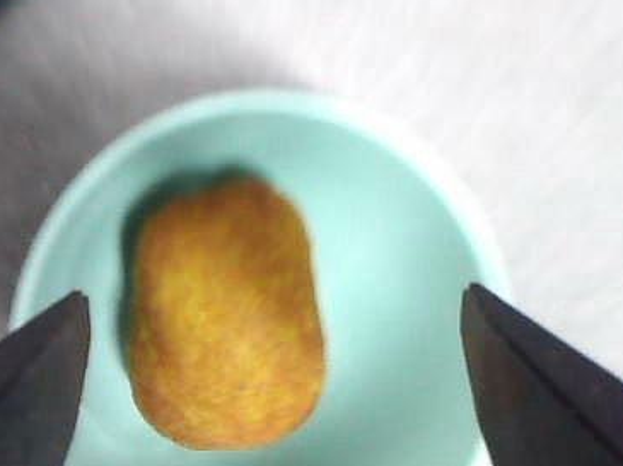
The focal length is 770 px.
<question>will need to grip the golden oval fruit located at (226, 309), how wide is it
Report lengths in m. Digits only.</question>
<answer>0.051</answer>
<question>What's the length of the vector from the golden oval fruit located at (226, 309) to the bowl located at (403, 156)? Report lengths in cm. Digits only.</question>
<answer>6.2</answer>
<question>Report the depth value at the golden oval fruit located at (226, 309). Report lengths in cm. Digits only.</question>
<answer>19.5</answer>
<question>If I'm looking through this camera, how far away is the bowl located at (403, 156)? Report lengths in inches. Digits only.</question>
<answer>8.2</answer>
